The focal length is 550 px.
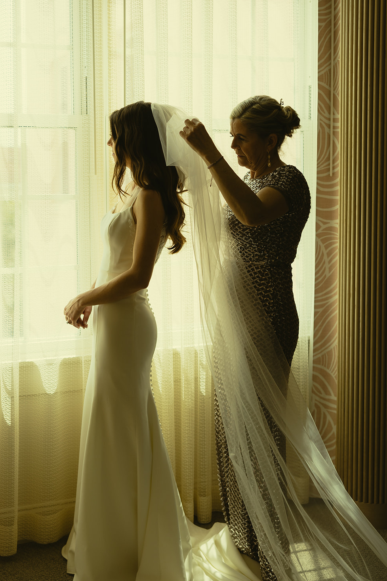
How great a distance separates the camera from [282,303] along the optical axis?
74.6 inches

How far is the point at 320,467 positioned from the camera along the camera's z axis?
5.79 ft

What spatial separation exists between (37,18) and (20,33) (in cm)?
10

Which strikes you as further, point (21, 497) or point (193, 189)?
point (21, 497)

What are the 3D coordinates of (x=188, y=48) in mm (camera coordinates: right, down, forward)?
(-20, -1028, 2341)

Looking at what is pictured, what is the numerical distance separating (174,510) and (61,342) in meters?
0.85

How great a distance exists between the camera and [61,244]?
2.31 metres

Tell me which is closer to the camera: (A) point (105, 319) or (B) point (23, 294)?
(A) point (105, 319)

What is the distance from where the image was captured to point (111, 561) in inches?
76.4

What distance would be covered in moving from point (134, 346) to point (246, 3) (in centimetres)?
162

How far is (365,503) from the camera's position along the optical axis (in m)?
2.51

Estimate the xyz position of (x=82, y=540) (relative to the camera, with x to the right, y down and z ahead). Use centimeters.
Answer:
(-38, 86, 190)

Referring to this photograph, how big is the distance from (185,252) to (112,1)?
107 centimetres

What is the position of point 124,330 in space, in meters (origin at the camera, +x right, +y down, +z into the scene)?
(-0.24, 0.14, 1.91)

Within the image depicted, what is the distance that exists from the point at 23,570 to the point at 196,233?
148cm

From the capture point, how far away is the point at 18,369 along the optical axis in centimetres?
226

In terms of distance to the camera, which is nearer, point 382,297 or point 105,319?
point 105,319

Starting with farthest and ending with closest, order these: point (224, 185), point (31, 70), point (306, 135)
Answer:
point (306, 135), point (31, 70), point (224, 185)

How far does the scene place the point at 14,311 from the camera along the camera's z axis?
2219mm

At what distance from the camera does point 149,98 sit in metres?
2.34

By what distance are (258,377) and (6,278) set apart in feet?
3.68

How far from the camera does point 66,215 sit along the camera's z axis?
231cm

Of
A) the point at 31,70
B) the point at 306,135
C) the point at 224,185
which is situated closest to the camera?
the point at 224,185
